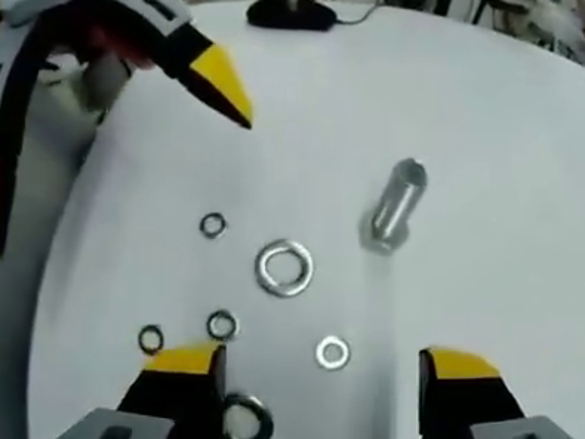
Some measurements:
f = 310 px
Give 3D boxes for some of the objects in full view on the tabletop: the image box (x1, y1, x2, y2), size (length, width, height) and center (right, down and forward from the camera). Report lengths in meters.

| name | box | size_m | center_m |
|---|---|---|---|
| silver metal bolt | [363, 159, 428, 252] | [0.024, 0.022, 0.067] | [0.058, -0.003, 0.170] |

